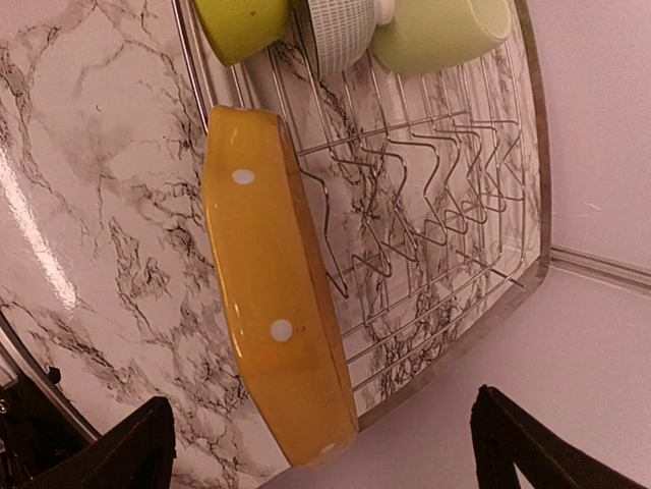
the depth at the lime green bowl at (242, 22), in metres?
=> 0.149 metres
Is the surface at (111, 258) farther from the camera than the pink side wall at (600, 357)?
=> Nope
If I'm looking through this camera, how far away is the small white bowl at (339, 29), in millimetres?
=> 168 millimetres
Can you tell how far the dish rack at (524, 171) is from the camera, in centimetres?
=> 46.8 centimetres
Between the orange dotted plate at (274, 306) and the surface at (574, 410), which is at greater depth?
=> The surface at (574, 410)
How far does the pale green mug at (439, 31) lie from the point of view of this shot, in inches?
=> 8.1 inches
